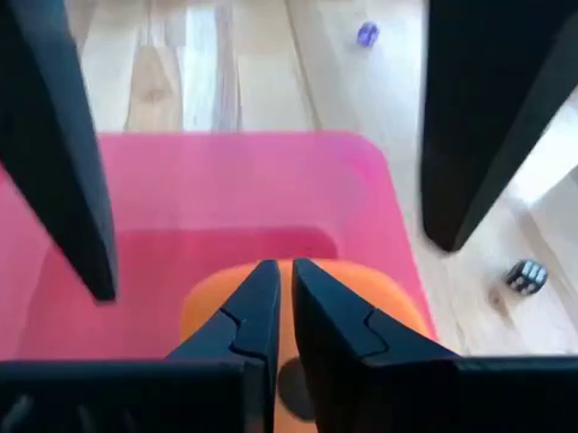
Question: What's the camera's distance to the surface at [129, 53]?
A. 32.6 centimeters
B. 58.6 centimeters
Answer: A

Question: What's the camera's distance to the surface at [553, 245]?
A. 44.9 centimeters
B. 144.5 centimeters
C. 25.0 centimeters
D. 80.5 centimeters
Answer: C

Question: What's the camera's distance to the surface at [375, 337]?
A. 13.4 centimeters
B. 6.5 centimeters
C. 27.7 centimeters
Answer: B

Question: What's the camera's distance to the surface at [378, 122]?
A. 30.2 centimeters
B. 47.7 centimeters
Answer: A

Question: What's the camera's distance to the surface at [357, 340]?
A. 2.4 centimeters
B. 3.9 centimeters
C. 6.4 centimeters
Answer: C

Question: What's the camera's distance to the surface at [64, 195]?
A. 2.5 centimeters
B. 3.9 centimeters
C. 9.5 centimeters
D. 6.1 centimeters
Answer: D

